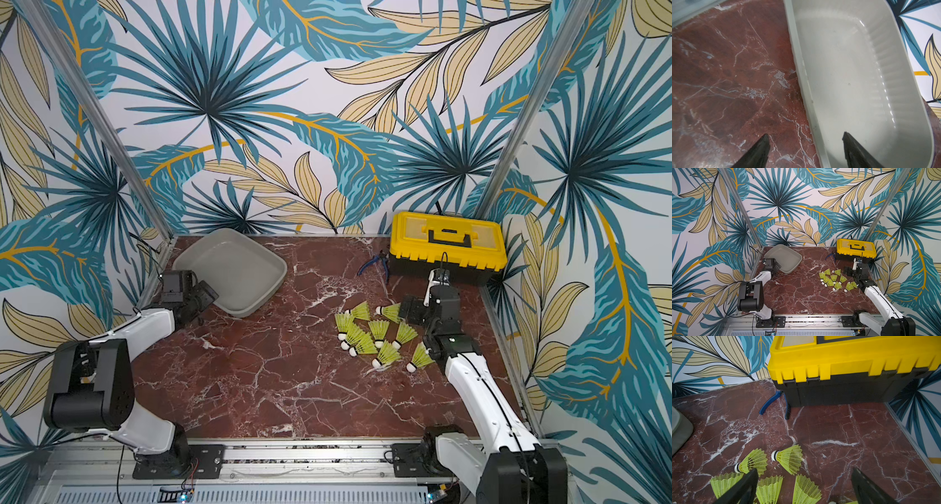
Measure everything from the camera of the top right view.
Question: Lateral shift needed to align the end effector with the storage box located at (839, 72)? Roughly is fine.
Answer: It's 7cm to the right.

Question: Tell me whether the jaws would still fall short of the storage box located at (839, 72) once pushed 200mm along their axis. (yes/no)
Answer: No.

